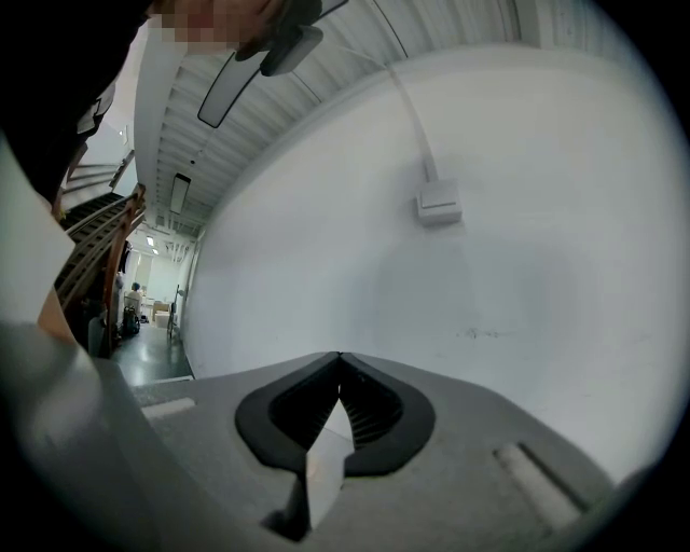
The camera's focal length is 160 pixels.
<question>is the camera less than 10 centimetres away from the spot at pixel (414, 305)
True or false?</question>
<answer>false</answer>
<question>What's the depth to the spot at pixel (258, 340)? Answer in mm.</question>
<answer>602 millimetres</answer>
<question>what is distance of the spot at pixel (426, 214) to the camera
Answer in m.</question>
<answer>0.293 metres</answer>
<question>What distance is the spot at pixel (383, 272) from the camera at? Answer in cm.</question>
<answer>36.4 centimetres</answer>
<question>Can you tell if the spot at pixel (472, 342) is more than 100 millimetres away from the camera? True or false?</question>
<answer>true</answer>
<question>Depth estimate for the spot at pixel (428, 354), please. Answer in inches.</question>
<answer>10.7 inches</answer>
